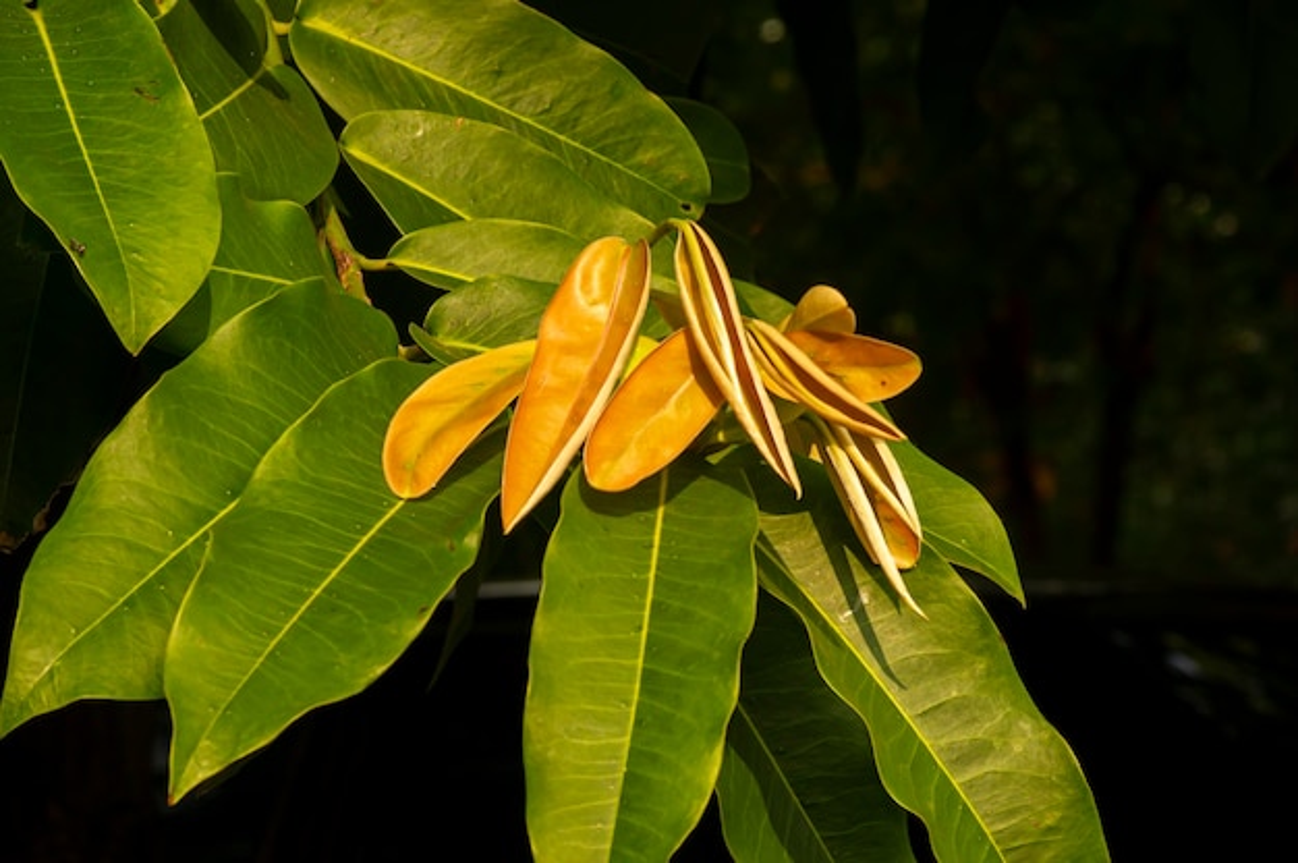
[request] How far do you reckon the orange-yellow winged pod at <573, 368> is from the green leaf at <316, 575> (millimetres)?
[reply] 86 mm
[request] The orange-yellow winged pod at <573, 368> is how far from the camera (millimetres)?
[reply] 664 mm
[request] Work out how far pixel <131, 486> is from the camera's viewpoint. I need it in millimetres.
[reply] 685 mm
